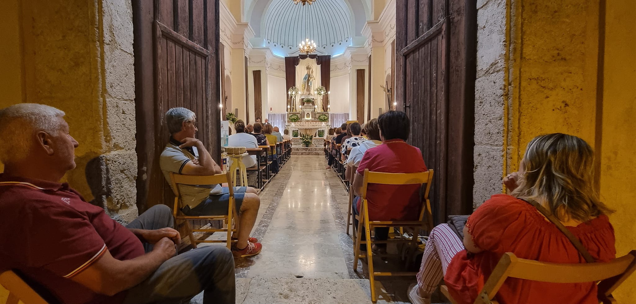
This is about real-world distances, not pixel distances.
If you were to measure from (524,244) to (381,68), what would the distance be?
36.4 ft

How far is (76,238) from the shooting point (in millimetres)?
949

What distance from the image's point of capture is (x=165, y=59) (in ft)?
7.93

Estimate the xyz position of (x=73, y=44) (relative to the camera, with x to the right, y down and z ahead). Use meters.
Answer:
(-1.38, -0.61, 1.73)

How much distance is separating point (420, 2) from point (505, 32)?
50.8 inches

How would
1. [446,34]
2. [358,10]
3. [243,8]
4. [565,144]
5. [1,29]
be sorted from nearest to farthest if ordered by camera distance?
[565,144]
[1,29]
[446,34]
[243,8]
[358,10]

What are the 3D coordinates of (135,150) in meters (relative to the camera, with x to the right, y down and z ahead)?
(-1.25, -0.01, 2.10)

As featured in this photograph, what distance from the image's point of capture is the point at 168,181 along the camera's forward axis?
88.4 inches

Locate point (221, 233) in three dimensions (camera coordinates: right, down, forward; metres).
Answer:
(-0.96, 0.82, 3.08)

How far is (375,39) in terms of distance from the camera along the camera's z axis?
452 inches

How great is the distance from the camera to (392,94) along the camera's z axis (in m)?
9.30

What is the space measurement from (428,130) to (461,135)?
2.04ft

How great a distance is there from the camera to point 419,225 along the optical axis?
2.14 metres

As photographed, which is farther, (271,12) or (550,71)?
(271,12)

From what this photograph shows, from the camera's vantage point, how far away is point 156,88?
2258 millimetres

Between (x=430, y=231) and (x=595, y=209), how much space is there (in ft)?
3.06

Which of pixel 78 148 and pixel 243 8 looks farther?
pixel 243 8

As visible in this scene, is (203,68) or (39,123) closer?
(39,123)

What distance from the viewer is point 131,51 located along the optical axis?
202 cm

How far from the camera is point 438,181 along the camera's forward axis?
8.51ft

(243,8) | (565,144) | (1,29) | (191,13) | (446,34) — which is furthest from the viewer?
(243,8)

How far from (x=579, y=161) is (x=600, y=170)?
104 centimetres

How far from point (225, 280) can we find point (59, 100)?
1446 millimetres
